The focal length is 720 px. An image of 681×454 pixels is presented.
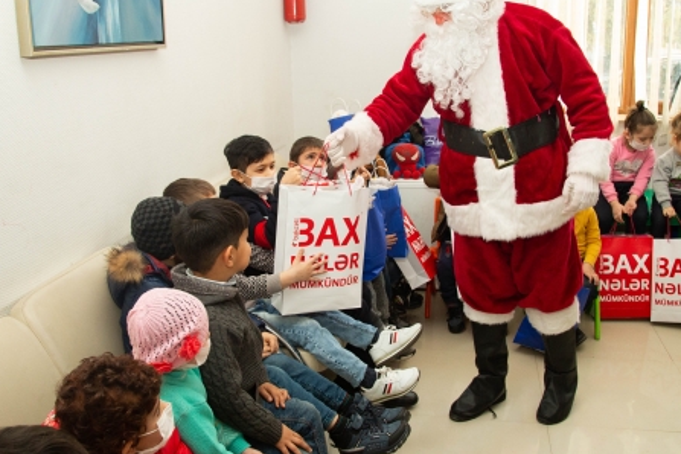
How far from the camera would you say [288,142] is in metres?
4.62

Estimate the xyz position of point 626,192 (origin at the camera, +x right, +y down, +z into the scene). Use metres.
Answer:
(1.43, -0.17, 3.66)

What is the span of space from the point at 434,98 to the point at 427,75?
8 centimetres

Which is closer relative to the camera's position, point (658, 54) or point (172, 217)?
point (172, 217)

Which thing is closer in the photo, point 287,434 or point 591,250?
point 287,434

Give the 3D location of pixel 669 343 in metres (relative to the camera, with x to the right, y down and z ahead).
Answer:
(1.44, 0.51, 3.23)

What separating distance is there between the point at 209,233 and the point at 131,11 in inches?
42.8

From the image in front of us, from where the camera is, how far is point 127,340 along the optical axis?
1965 millimetres

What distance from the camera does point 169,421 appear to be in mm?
1380

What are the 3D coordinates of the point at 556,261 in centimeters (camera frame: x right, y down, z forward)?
(72, 11, 243)

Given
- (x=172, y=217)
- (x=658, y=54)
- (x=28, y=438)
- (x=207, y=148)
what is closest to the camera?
(x=28, y=438)

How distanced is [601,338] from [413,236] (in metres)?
0.95

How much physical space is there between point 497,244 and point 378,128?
563mm

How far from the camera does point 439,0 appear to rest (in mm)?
2271

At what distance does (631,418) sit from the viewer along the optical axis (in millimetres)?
2625

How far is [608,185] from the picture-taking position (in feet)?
11.7

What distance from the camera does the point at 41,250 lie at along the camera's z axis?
2015 mm

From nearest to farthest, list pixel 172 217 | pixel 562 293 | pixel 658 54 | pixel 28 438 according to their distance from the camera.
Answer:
pixel 28 438, pixel 172 217, pixel 562 293, pixel 658 54

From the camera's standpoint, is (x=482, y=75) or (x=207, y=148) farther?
(x=207, y=148)

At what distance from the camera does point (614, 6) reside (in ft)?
13.9

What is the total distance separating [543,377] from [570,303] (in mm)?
543

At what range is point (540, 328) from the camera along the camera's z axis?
2.56 meters

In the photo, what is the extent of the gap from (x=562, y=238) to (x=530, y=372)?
797 mm
